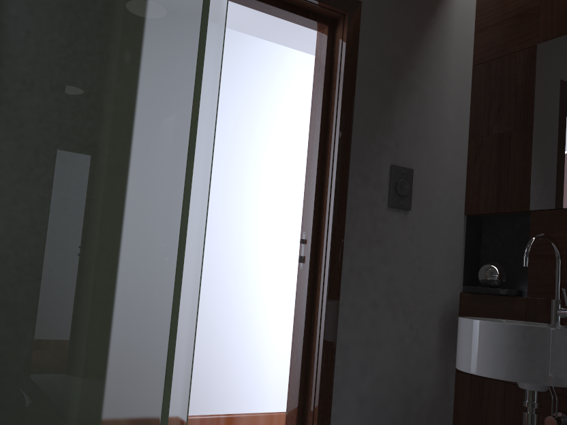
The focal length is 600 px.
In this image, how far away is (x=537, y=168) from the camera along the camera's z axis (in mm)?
2239

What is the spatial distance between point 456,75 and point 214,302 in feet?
6.32

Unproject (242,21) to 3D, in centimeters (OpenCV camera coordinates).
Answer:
(-24, -115, 366)

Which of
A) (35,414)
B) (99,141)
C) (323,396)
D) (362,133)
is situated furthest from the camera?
(362,133)

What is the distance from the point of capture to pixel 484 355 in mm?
1829

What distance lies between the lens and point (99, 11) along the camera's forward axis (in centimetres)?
101

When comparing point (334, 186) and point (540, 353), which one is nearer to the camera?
point (540, 353)

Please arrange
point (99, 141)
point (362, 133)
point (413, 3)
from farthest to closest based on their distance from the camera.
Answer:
point (413, 3) > point (362, 133) > point (99, 141)

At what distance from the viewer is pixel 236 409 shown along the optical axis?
366 centimetres

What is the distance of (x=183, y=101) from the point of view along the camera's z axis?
108cm

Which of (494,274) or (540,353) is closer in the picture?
(540,353)

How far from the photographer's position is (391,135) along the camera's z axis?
2.33 meters

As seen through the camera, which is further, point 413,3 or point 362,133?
point 413,3

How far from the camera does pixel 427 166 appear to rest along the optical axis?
95.1 inches

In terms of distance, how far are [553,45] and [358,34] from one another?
72cm

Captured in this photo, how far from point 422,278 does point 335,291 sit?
426 millimetres

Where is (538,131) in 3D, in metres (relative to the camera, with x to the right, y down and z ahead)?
(0.94, -0.30, 2.26)

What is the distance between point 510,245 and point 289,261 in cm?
173

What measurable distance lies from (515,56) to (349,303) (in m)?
1.17

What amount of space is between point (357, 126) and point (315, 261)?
0.52 metres

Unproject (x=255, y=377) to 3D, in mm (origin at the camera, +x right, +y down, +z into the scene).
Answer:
(-172, 1029, 3742)

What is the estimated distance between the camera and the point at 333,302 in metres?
2.14

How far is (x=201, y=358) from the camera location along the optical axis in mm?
3559
